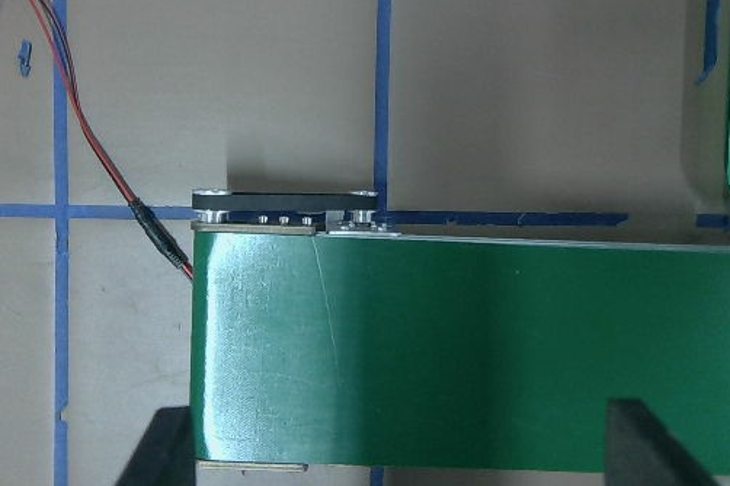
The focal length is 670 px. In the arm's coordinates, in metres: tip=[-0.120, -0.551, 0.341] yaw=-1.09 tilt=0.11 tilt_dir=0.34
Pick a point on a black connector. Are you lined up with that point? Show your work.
Black connector: at (151, 224)
Going straight down, the gripper lands at: (358, 265)
Gap right in the picture ≈ -0.152 m
Gap up in the picture ≈ 0.025 m
Picture right, in the arm's axes = (cos(yaw), sin(yaw)) = (cos(-1.09), sin(-1.09)) = (0.462, -0.887)
Picture up, in the arm's axes = (-sin(yaw), cos(yaw)) = (0.887, 0.462)
Move = gap right · picture right + gap up · picture up = -0.152 · (0.462, -0.887) + 0.025 · (0.887, 0.462) = (-0.048, 0.146) m
New position = tip + move = (-0.120, -0.551) + (-0.048, 0.146) = (-0.168, -0.405) m
Length of the move = √((-0.048)² + 0.146²) = 0.154 m
Lined up (within 0.02 m)? 0.154 ≥ 0.02, so no
